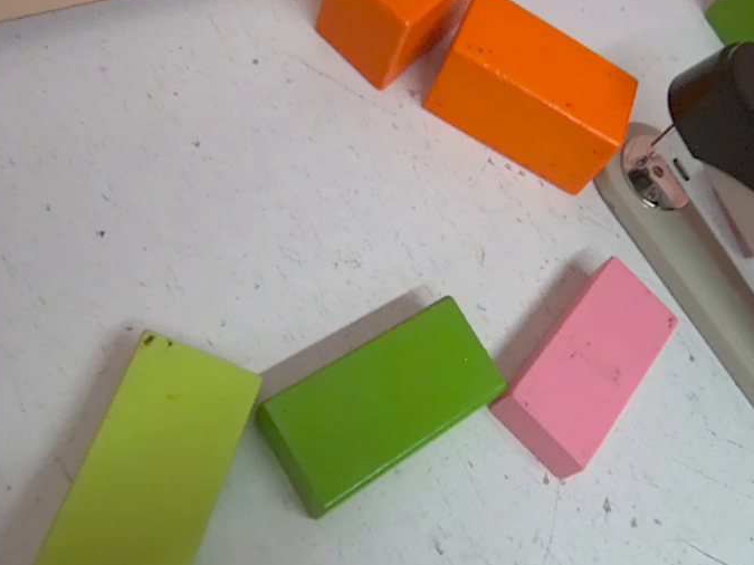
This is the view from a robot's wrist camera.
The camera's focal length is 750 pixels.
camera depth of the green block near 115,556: 157 mm
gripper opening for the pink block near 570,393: 28 mm
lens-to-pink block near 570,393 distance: 208 mm
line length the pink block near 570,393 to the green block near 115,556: 119 mm
